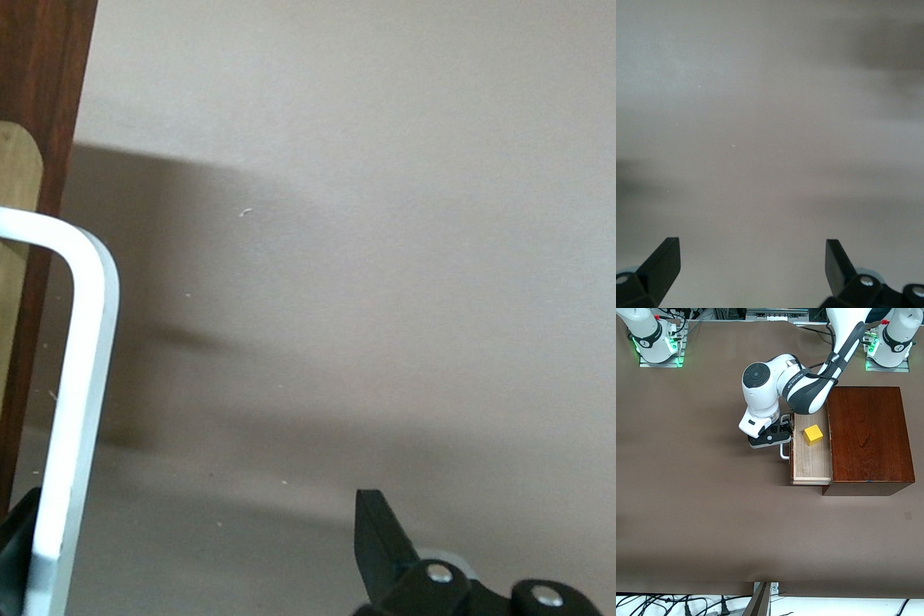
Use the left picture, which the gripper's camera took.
[request] How far away from the viewer does the handle located at (79, 384) sit?
[reply] Approximately 12 cm
[request] Distance and direction, both horizontal and vertical, from the gripper's aim to the handle located at (79, 384)?
[reply] 3 cm to the left / 5 cm up
